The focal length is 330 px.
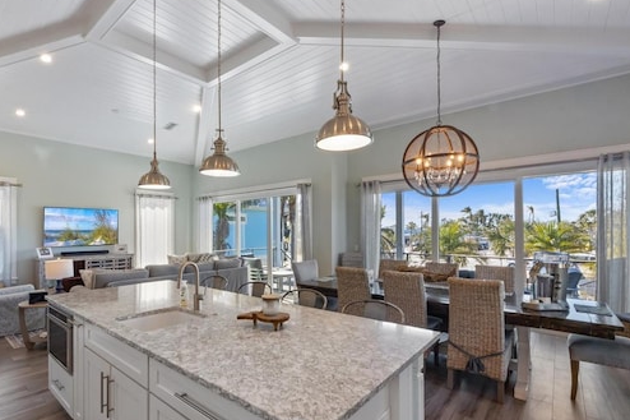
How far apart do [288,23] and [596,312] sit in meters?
3.68

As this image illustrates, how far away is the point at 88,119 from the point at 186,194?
114 inches

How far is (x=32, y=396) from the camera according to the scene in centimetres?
238

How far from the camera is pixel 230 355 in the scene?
4.30 feet

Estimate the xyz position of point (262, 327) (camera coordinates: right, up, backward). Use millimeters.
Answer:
(-297, -646, -1730)

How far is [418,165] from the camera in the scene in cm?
343

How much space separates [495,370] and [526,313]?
20.6 inches

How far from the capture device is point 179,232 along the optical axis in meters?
7.58

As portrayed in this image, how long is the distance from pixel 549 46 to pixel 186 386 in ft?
13.6

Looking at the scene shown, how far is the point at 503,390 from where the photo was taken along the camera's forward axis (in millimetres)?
2734

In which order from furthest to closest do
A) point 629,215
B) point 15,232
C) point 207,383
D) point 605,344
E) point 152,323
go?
point 15,232 > point 629,215 > point 605,344 > point 152,323 > point 207,383

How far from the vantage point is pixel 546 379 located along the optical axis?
10.4ft

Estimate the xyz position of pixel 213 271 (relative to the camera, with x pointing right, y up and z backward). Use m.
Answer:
(-1.60, -0.96, -4.89)

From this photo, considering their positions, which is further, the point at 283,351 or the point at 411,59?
the point at 411,59

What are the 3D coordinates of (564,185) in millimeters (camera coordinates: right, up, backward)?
(3125, 280, -4574)

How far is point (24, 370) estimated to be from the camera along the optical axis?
9.14 ft

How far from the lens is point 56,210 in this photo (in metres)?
5.55

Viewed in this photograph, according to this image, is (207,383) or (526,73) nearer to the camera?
(207,383)

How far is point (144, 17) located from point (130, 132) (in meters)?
3.29

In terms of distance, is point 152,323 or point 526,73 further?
point 526,73

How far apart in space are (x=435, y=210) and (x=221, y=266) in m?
3.48

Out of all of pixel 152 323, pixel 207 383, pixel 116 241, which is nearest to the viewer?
pixel 207 383

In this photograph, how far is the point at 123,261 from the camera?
239 inches
